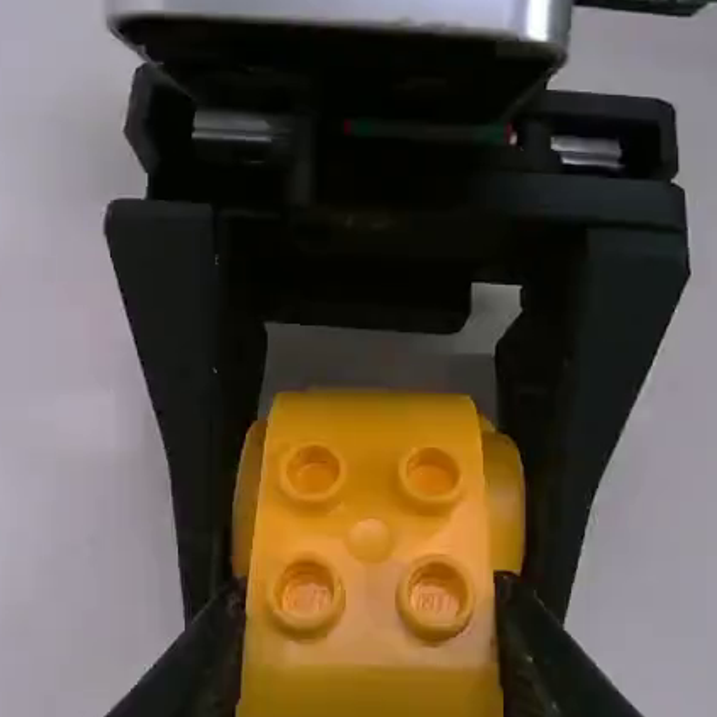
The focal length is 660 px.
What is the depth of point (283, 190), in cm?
11.4
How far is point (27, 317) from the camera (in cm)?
18.6
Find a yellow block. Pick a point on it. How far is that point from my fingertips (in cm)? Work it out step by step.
Where the fingertips would meet: pixel (372, 612), depth ~ 9.5 cm
Yellow block: pixel (378, 509), depth ~ 9.4 cm
Ahead = object depth - fingertip depth = 9.4 - 9.5 = -0.1 cm
Right of the fingertips ~ 0.1 cm
Down from the fingertips ~ -1.5 cm
Distance = sqrt(ahead**2 + right**2 + down**2) = sqrt((-0.1)**2 + 0.1**2 + (-1.5)**2) = 1.5 cm
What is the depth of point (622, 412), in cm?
11.5
